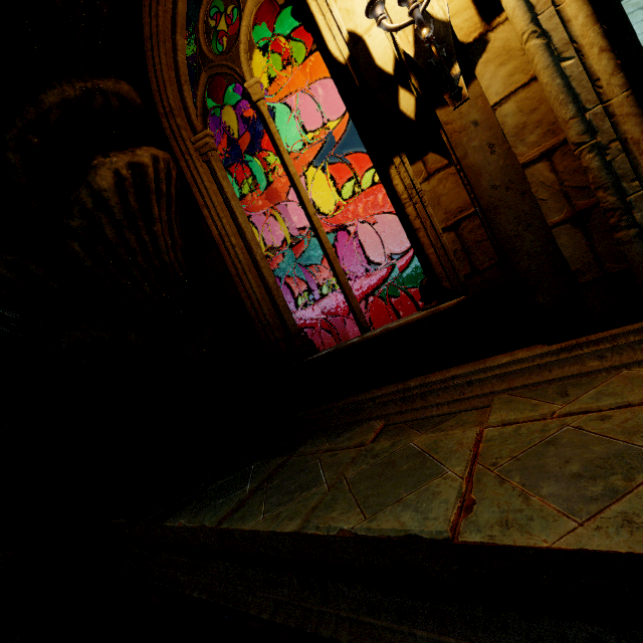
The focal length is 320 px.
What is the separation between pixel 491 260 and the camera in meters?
2.14

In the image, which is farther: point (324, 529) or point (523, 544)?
point (324, 529)

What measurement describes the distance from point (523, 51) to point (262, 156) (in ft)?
18.8

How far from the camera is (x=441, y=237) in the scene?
2266mm

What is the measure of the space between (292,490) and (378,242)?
27.2 ft

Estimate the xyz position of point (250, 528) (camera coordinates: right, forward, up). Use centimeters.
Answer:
(-42, 188, -122)

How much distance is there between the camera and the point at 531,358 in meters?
2.02

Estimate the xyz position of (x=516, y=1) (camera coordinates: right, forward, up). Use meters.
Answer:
(1.00, 1.64, 1.63)

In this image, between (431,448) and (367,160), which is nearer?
(431,448)

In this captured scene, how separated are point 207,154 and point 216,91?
3081 mm

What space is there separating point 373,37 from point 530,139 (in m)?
1.30

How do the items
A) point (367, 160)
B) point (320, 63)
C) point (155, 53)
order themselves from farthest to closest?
1. point (320, 63)
2. point (367, 160)
3. point (155, 53)

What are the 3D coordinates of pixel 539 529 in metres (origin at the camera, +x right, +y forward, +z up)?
(0.70, 1.04, -0.68)

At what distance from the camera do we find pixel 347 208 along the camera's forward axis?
22.5ft

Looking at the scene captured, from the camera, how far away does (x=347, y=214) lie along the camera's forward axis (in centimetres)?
674

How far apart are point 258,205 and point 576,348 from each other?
17.5 ft

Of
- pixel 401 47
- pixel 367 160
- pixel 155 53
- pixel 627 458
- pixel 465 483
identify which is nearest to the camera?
pixel 627 458

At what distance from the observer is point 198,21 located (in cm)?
329

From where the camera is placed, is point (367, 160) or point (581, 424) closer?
point (581, 424)

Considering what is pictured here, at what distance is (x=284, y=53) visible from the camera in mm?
8125

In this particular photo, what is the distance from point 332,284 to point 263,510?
16.6ft

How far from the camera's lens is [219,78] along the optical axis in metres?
5.62

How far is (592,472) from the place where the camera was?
1.17m
